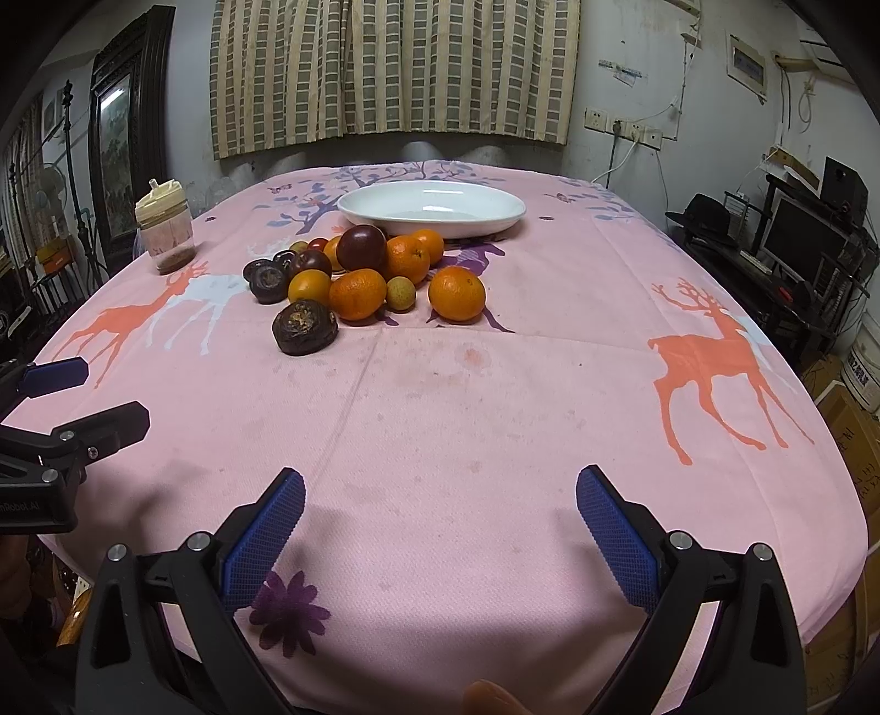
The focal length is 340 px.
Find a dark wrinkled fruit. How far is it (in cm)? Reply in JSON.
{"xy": [303, 329], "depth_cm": 20.6}
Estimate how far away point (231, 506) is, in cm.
13.0
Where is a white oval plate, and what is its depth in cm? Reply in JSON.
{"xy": [456, 209], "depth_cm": 46.3}
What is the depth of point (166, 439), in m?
0.156
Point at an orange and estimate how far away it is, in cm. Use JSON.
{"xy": [456, 293], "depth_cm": 23.5}
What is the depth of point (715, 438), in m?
0.166
